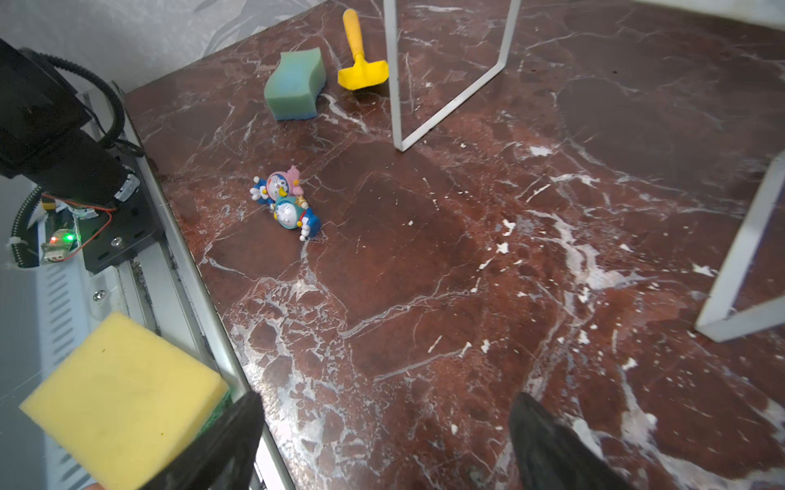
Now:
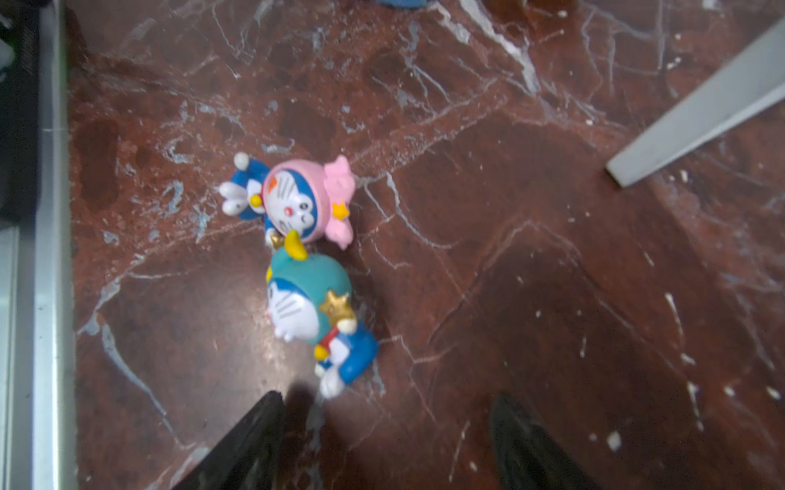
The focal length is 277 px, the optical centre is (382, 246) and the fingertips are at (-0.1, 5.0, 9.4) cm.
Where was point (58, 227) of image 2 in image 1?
[178, 236]
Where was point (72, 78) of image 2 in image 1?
[163, 185]
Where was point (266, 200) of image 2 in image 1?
[269, 187]
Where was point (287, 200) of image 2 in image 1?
[276, 183]
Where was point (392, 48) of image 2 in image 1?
[306, 133]
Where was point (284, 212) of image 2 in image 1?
[276, 187]
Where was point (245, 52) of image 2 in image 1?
[243, 153]
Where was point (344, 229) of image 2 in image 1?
[299, 189]
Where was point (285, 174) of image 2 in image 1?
[274, 176]
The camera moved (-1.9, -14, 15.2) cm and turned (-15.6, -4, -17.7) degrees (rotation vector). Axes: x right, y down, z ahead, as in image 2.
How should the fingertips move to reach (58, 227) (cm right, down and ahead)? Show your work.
Match in image 1: (178, 236)
Lens distortion: small
With the camera's turn undone = (178, 236) rotated by (15.6, 4, 17.7) degrees = (216, 99)
Shift in x = 216 - 58 = 158 px
Pixels from centre = 216 - 382 = -166 px
Depth = (focal length × move right - pixels from centre × move ahead) / shift = (277 × (-1.9) - (-166) × 15.2) / 158 = (-526.3 - (-2523.2)) / 158 = 1996.9 / 158 = 12.6 cm
Right of the camera = (x - centre x) × depth / focal length = (58 - 382) × 12.6 / 277 = -14.7 cm
Down from the camera = (y - centre y) × depth / focal length = (227 - 246) × 12.6 / 277 = -0.9 cm
From the fingertips = (right, down, depth) - fingertips = (-14.7, -0.9, 12.6) - (-0.1, 5.0, 9.4) = (-14.6, -5.9, 3.2) cm
Is that point where the fingertips would close? no
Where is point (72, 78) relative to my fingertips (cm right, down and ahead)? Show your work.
Match in image 1: (163, 185)
Lens distortion: small
With the camera's turn undone = (163, 185) rotated by (15.6, 4, 17.7) degrees = (208, 35)
Shift in x = 208 - 72 = 136 px
Pixels from centre = 208 - 382 = -174 px
Depth = (focal length × move right - pixels from centre × move ahead) / shift = (277 × (-1.9) - (-174) × 15.2) / 136 = (-526.3 - (-2644.8)) / 136 = 2118.5 / 136 = 15.6 cm
Right of the camera ≈ -17.5 cm
Down from the camera ≈ -9.0 cm
From the fingertips = (right, down, depth) - fingertips = (-17.5, -9.0, 15.6) - (-0.1, 5.0, 9.4) = (-17.4, -14.0, 6.2) cm
Is that point where the fingertips would close? no
